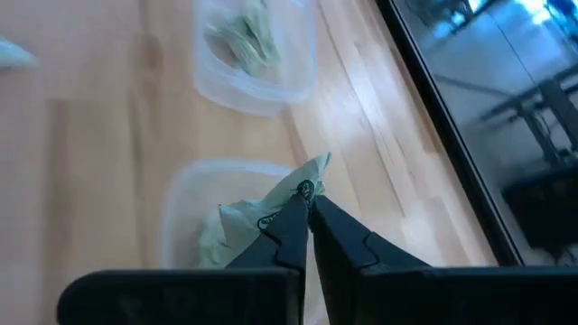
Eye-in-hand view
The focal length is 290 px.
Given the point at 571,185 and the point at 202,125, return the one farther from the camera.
The point at 571,185
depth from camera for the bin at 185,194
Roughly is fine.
19 centimetres
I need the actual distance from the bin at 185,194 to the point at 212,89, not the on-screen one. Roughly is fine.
9 centimetres
